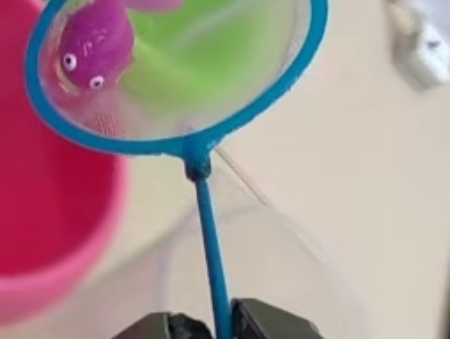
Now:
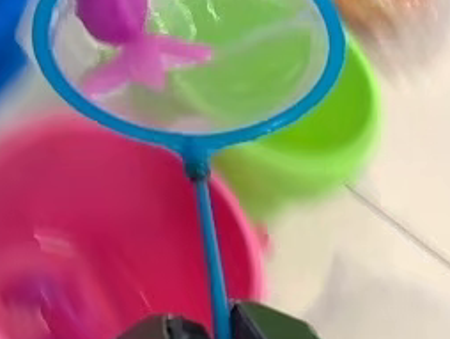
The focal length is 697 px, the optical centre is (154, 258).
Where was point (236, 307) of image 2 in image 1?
on the gripper
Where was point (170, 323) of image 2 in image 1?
on the gripper
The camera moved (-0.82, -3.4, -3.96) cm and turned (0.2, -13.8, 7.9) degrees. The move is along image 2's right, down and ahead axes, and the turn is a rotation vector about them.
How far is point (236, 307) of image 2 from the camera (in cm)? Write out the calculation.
Match in image 1: it moves with the camera, so can't triangulate
Depth by eye: about 8.6 cm
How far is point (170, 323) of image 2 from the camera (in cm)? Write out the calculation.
Match in image 1: it moves with the camera, so can't triangulate
Depth by eye: about 8.2 cm
